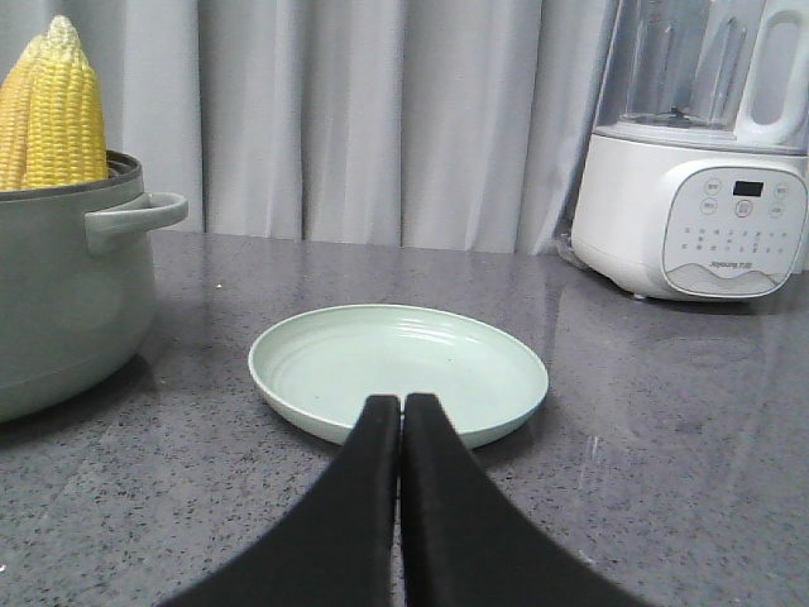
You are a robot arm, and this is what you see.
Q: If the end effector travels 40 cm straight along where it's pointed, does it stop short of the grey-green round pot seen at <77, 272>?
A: No.
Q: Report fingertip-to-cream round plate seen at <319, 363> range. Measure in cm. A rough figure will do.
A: 33 cm.
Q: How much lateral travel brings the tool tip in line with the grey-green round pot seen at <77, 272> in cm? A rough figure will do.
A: 18 cm left.
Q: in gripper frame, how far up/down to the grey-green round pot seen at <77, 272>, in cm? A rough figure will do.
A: 5 cm down.
